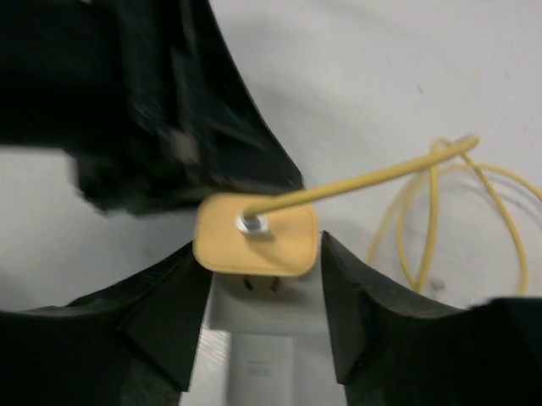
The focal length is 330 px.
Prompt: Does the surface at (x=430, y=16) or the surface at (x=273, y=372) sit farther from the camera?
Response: the surface at (x=430, y=16)

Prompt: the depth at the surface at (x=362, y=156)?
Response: 22.7 cm

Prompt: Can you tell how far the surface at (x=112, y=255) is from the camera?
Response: 22.0 cm

